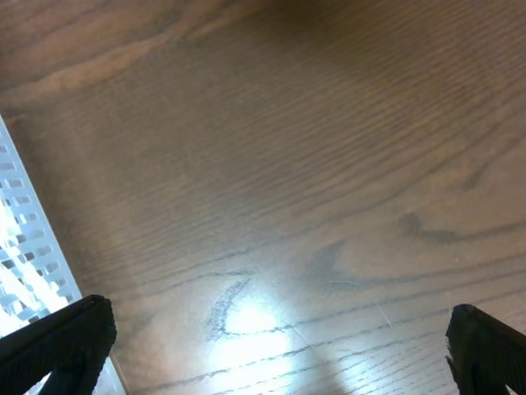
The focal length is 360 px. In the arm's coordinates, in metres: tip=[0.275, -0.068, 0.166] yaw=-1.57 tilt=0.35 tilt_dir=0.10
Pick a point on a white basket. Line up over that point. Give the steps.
White basket: pixel (8, 280)
Going straight down, the gripper lands at: (287, 224)
Gap right in the image ≈ -0.222 m
Gap up in the image ≈ -0.049 m
Image right, in the arm's axes = (cos(yaw), sin(yaw)) = (cos(-1.57), sin(-1.57)) = (0.001, -1.000)
Image up, in the arm's axes = (-sin(yaw), cos(yaw)) = (1.000, 0.001)
Move = gap right × image right + gap up × image up = -0.222 × (0.001, -1.000) + (-0.049) × (1.000, 0.001) = (-0.049, 0.222) m
Goal = tip + move = (0.275, -0.068) + (-0.049, 0.222) = (0.226, 0.154) m
Distance to move = √((-0.049)² + 0.222²) = 0.227 m
Lined up to begin with (within 0.02 m)? 0.227 ≥ 0.02, so no
